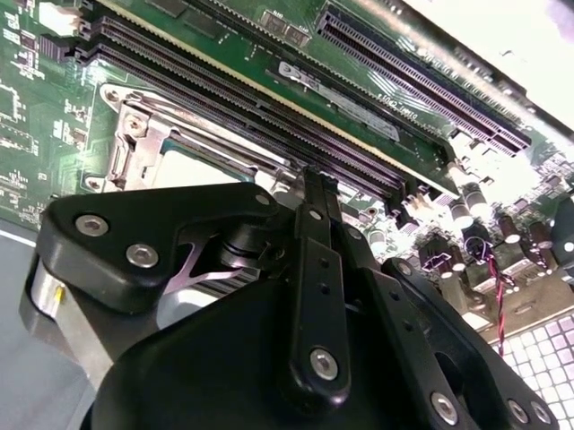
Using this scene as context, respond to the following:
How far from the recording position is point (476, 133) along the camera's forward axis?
0.130m

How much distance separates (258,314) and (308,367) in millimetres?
19

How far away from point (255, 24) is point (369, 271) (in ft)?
0.292

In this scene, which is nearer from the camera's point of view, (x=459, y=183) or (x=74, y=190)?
(x=459, y=183)

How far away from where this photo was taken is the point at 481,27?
2.05 inches

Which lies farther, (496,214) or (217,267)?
(496,214)

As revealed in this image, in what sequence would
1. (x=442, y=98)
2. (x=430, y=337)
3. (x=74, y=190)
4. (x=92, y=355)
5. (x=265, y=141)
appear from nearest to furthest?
(x=92, y=355), (x=430, y=337), (x=442, y=98), (x=265, y=141), (x=74, y=190)

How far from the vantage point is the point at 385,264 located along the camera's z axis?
4.68 inches

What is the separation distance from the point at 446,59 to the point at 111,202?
11.4 centimetres

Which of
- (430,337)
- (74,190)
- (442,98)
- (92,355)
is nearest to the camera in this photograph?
(92,355)

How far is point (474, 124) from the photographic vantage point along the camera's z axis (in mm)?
127

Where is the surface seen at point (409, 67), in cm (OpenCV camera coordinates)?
(4.0, -4.7, 11.3)

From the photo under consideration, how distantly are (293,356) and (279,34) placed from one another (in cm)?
10.4

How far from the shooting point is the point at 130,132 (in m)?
0.148

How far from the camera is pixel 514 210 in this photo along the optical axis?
0.163m

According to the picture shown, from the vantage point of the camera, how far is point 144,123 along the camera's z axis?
0.145 m

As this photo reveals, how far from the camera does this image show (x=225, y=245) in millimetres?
107

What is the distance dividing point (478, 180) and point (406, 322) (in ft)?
0.327

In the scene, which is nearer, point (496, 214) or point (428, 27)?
point (428, 27)

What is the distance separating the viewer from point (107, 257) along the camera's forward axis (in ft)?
0.223

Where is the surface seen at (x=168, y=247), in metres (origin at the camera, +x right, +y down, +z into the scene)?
(-0.026, 0.008, 0.077)

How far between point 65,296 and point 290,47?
4.01 inches

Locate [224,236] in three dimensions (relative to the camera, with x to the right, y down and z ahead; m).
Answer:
(-0.018, 0.007, 0.106)
